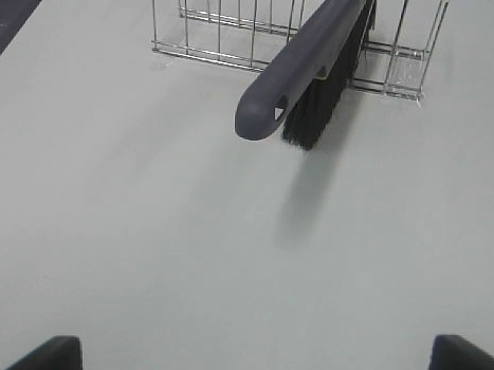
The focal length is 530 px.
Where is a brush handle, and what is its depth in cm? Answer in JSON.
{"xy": [308, 57], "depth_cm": 37.8}
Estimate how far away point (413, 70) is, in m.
0.60
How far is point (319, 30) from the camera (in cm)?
40.6
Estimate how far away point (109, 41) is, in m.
0.59
